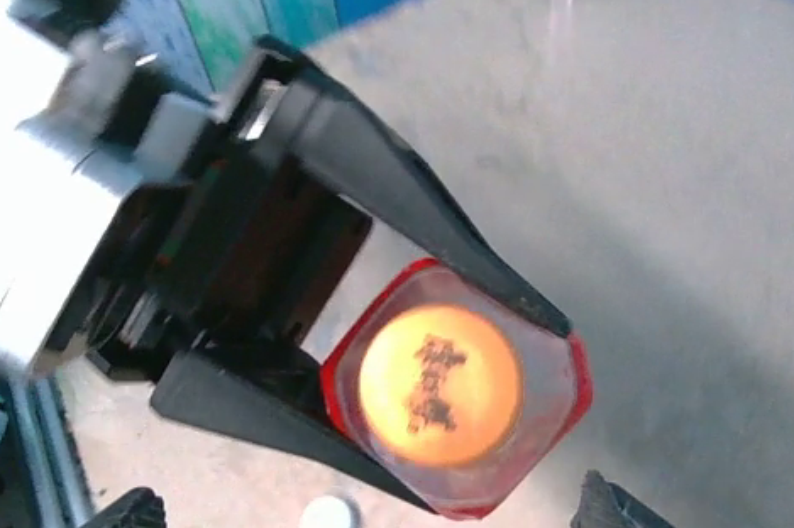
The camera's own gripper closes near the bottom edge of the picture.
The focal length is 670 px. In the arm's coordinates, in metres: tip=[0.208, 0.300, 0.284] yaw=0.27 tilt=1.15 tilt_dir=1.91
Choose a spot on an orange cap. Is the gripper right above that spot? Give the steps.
Orange cap: at (437, 374)
Spot straight below the gripper: below the image
Gap right in the image: about 0.012 m
Gap up in the image: about 0.027 m
Image right, in the arm's axes = (cos(yaw), sin(yaw)) = (cos(0.27), sin(0.27)) = (0.964, 0.267)
Image up, in the arm's axes = (-sin(yaw), cos(yaw)) = (-0.267, 0.964)
Move = gap right * image right + gap up * image up = 0.012 * (0.964, 0.267) + 0.027 * (-0.267, 0.964) = (0.004, 0.029) m
Target = tip + move = (0.208, 0.300) + (0.004, 0.029) = (0.212, 0.329) m
Length of the move = sqrt(0.004^2 + 0.029^2) = 0.029 m
Lined up (within 0.02 m)? 0.029 >= 0.02, so no
